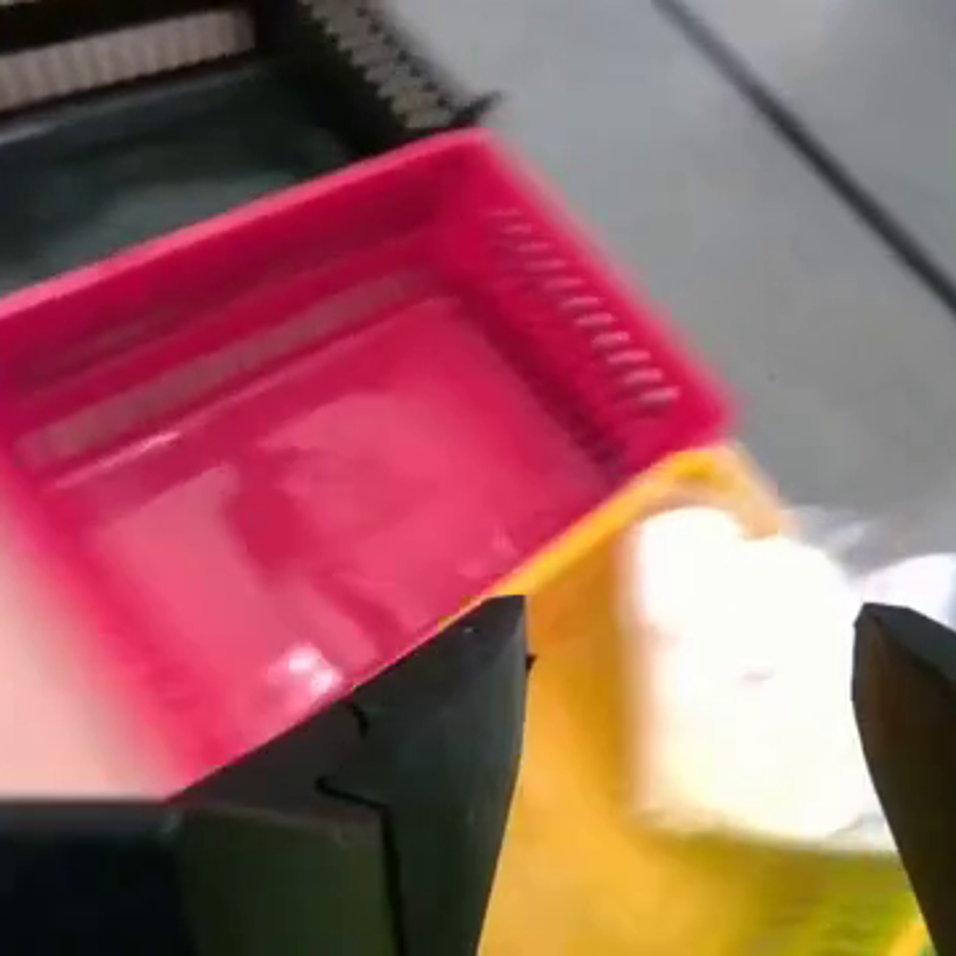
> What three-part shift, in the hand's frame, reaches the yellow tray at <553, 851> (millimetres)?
Left by 24 mm, then down by 106 mm, then forward by 74 mm.
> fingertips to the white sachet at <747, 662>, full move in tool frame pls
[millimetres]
Right by 19 mm, then down by 44 mm, then forward by 62 mm.
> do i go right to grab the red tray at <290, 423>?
No.
